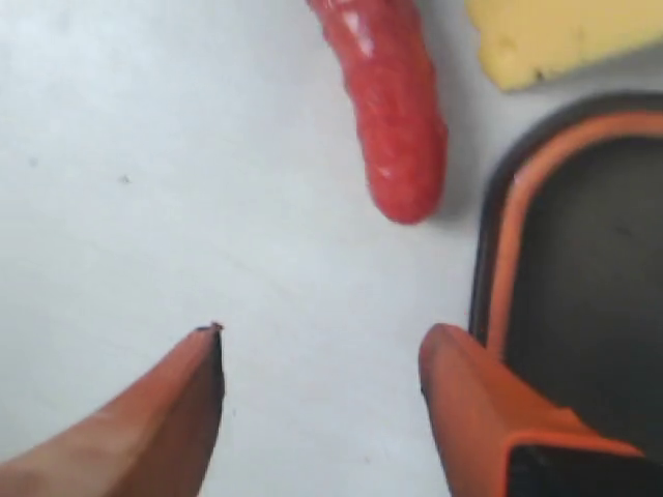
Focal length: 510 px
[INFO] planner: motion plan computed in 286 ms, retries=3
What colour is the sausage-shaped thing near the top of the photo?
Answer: Red
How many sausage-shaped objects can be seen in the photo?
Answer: There is one sausage-shaped object.
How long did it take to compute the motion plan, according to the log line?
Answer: The motion plan took 286 ms to compute.
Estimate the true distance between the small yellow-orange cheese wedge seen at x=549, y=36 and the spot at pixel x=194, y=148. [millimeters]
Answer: about 127 mm
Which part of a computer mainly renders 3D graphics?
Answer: The graphics card (GPU)
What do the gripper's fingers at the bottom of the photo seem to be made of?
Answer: They seem to be made of plastic.
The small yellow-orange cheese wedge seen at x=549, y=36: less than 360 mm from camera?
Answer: yes
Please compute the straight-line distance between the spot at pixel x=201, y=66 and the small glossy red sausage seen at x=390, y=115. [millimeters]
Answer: about 79 mm
